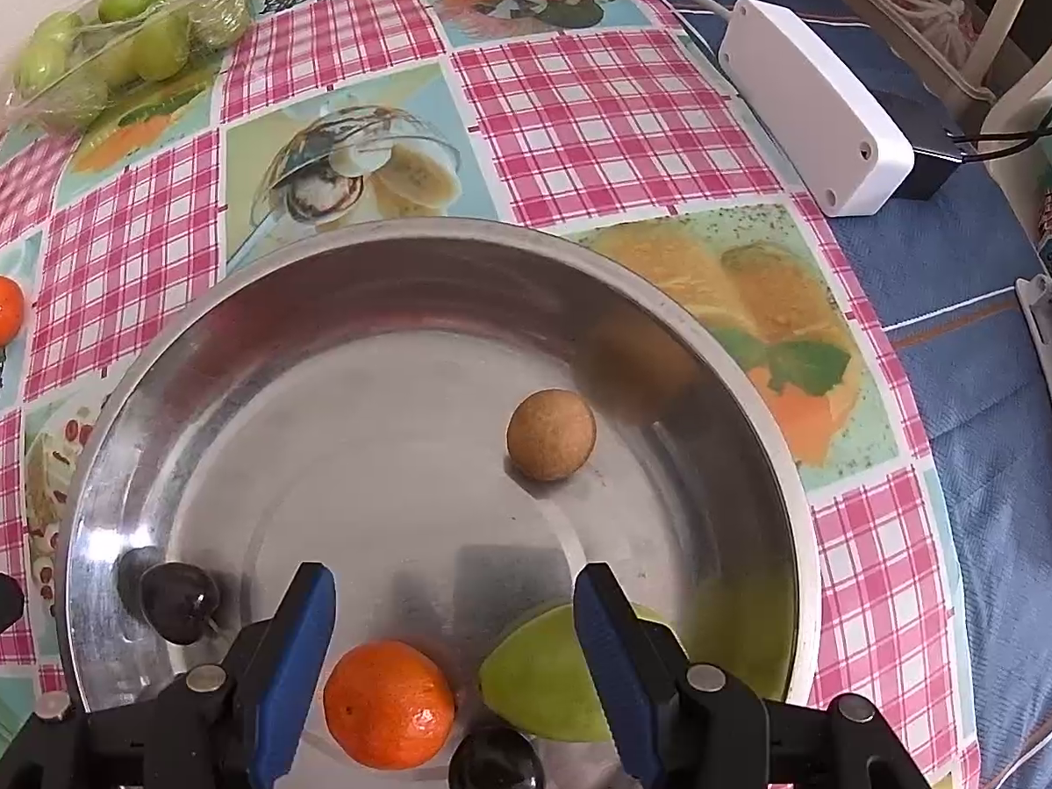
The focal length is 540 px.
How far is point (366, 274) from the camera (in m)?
0.168
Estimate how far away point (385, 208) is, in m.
0.204
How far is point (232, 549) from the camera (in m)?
0.174
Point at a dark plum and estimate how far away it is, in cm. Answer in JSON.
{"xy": [495, 771], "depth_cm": 12.6}
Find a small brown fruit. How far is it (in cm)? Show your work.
Location: (550, 433)
Edges: (551, 389), (551, 485)
Apparent size = 485 - 389 = 96 px
Real size ≈ 2.8 cm
Depth = focal length × real size / apparent size = 540 × 2.8 / 96 = 15.8 cm
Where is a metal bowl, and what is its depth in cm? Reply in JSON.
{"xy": [366, 256], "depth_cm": 16.4}
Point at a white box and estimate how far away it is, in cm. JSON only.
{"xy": [818, 107], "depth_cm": 15.6}
